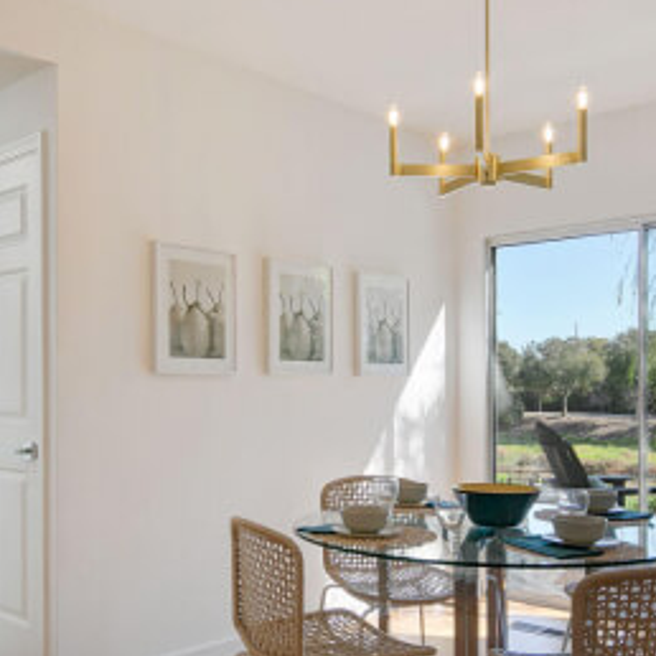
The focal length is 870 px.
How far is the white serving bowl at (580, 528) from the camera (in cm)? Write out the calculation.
Edge pixels: (552, 528), (607, 532)
Real span ≈ 14.5 cm
Span in pixels = √((607 − 552)² + (532 − 528)²) = 55 px
Distance from the camera = focal length × real span / span in pixels = 870 × 14.5 / 55 = 229.4 cm
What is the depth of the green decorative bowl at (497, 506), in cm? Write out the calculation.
Edge pixels: (456, 493), (539, 493)
Real span ≈ 25.2 cm
Span in pixels = 539 − 456 = 83 px
Distance from the camera = focal length × real span / span in pixels = 870 × 25.2 / 83 = 264.1 cm
